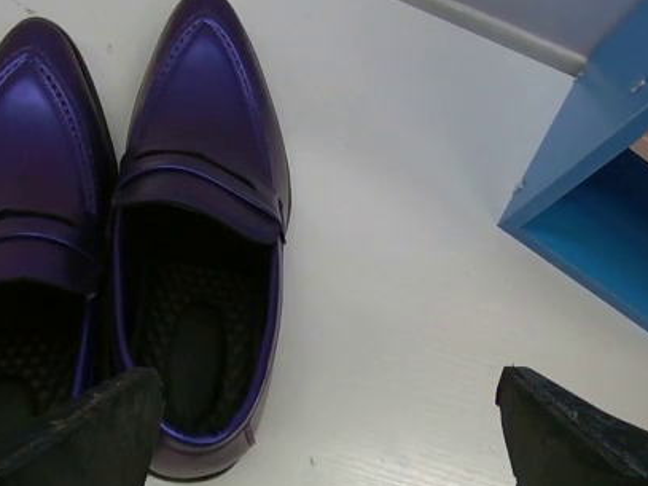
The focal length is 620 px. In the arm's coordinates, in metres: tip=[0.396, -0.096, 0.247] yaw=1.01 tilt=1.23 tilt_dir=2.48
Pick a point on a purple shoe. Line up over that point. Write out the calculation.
Purple shoe: at (201, 195)
Where the gripper would land: (245, 451)
Offset right in the picture ≈ -0.030 m
Offset up in the picture ≈ 0.119 m
Picture right, in the arm's axes = (cos(yaw), sin(yaw)) = (cos(1.01), sin(1.01)) = (0.532, 0.847)
Picture up, in the arm's axes = (-sin(yaw), cos(yaw)) = (-0.847, 0.532)
Move = offset right * picture right + offset up * picture up = -0.030 * (0.532, 0.847) + 0.119 * (-0.847, 0.532) = (-0.117, 0.038) m
Goal = tip + move = (0.396, -0.096) + (-0.117, 0.038) = (0.279, -0.058) m
Length of the move = sqrt((-0.117)^2 + 0.038^2) = 0.123 m
Already lined up (within 0.02 m)? 0.123 >= 0.02, so no
